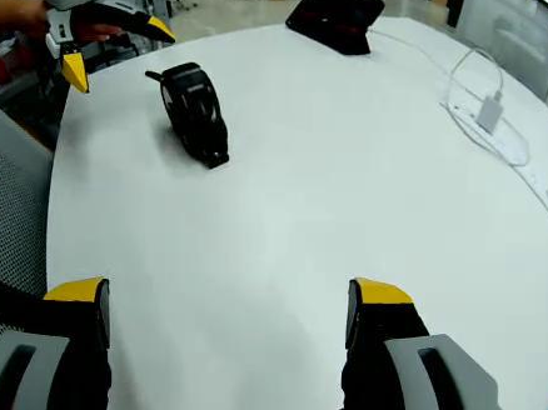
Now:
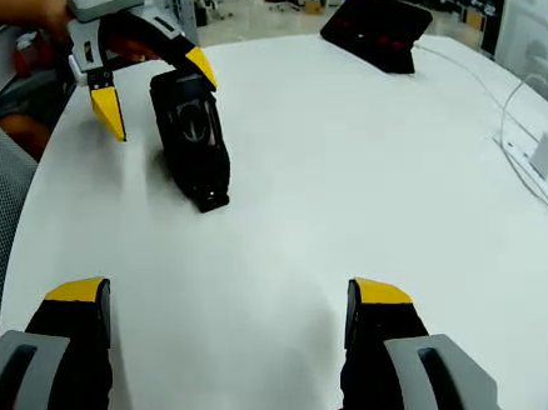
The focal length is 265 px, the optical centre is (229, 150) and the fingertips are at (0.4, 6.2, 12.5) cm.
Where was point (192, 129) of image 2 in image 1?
[201, 106]
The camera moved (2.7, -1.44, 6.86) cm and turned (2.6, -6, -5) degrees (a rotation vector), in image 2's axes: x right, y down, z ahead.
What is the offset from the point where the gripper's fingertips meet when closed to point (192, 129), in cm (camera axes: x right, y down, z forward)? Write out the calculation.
Same point in image 1: (201, 106)
Lens distortion: small
Corrected for the turn = (201, 106) rotated by (-2.6, 6, 5) degrees = (232, 117)
Shift in x = 232 - 192 = 40 px
Pixels from centre = 232 - 229 = 3 px
Depth = (focal length · move right - pixels from centre · move ahead) / shift = (265 · 2.7 - 3 · 6.86) / 40 = (715.5 - 20.58) / 40 = 694.92 / 40 = 17.4 cm
Right of the camera = (x - centre x) · depth / focal length = (192 - 229) · 17.4 / 265 = -2.4 cm
Down from the camera = (y - centre y) · depth / focal length = (129 - 150) · 17.4 / 265 = -1.4 cm
From the fingertips = (right, down, depth) - fingertips = (-2.4, -1.4, 17.4) - (0.4, 6.2, 12.5) = (-2.8, -7.6, 4.9) cm
If I closed now, would that point be between the fingertips? no
